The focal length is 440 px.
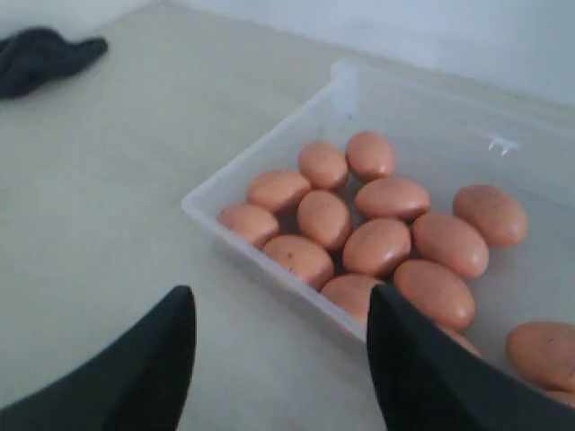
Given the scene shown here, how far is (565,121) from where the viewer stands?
0.46 m

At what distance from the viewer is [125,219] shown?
1.441 feet

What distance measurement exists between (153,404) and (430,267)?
0.849 ft

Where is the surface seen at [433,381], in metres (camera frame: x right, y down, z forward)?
(0.025, 0.031, 0.075)

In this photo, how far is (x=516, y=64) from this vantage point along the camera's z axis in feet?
1.60

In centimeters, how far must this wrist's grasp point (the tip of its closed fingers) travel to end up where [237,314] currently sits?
24.0

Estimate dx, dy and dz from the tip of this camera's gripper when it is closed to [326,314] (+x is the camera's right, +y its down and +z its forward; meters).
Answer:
(0.026, 0.041, 0.155)

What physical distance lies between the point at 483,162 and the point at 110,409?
413 mm

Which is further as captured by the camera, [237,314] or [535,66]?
[535,66]

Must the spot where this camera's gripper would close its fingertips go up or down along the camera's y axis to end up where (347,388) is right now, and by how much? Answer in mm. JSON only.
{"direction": "down", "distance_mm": 97}

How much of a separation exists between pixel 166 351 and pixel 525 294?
1.026ft

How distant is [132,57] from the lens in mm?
689

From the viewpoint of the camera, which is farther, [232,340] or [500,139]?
[500,139]

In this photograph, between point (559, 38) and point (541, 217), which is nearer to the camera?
point (541, 217)

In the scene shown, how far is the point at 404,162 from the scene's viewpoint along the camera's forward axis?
440mm

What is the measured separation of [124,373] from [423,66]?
564 millimetres

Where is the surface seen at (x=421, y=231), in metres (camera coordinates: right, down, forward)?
(0.101, 0.026, 0.330)

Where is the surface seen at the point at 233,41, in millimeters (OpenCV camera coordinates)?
(-81, -239, 686)

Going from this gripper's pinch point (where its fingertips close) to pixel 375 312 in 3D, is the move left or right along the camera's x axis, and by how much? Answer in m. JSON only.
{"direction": "right", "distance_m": 0.023}

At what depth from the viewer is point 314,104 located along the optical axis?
424 millimetres

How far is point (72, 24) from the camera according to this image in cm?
76.8

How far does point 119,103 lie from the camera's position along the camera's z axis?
0.60 m

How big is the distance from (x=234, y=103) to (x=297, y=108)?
3.33 inches

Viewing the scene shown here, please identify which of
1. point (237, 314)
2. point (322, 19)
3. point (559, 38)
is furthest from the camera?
point (322, 19)

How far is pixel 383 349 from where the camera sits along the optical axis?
0.344 ft

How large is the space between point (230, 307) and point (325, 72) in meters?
0.36

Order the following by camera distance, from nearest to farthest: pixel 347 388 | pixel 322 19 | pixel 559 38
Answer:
pixel 347 388 < pixel 559 38 < pixel 322 19
